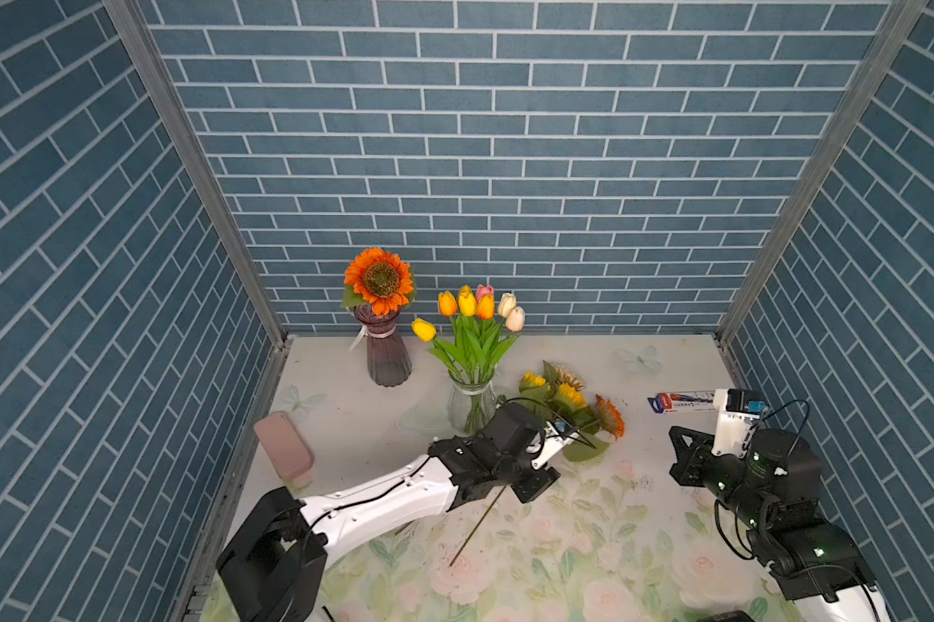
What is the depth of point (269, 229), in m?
1.02
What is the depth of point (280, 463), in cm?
98.0
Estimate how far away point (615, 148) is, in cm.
89.6
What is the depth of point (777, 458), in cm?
50.6
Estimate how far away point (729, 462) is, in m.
0.61
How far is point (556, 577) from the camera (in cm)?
85.1
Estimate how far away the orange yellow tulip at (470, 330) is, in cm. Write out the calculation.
Edge pixels: (466, 284), (473, 375)
Actual span ≈ 18.2 cm
Span in the image = sqrt((473 - 466)^2 + (375 - 284)^2) = 91 px
Focal length ≈ 470 px
Distance from the camera = focal length * actual span / span in the image = 470 * 18.2 / 91 = 94.0 cm
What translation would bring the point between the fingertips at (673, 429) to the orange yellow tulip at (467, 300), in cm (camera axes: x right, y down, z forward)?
-32.3, -22.2, 13.6
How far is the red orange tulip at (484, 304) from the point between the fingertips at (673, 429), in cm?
38.0
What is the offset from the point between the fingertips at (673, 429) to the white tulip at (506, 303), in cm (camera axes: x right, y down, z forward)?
-25.2, -21.7, 13.9
